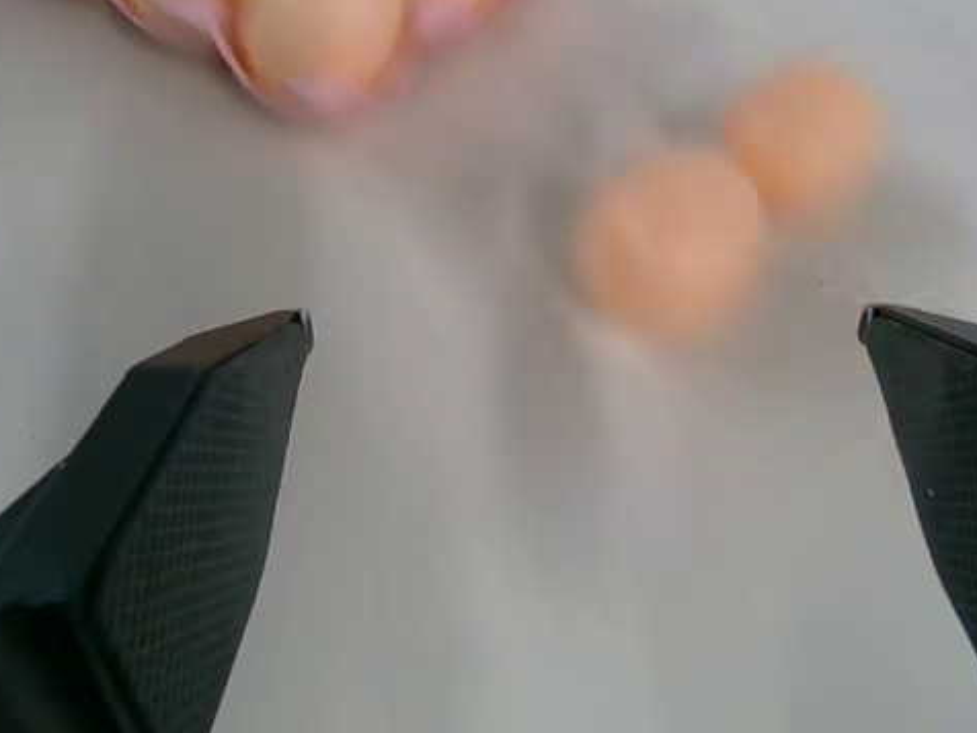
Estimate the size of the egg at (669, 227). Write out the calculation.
Real size: about 4.5 cm
Edge pixels: (669, 150), (669, 339)
Size in the image = 339 - 150 = 189 px
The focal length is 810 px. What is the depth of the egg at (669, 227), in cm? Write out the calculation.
Depth = focal length * real size / size in the image = 810 * 4.5 / 189 = 19.3 cm
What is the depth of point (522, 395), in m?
0.176
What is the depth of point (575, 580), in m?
0.148
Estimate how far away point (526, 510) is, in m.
0.158
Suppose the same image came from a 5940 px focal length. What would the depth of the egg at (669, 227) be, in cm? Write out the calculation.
Depth = focal length * real size / size in the image = 5940 * 4.5 / 189 = 141.4 cm
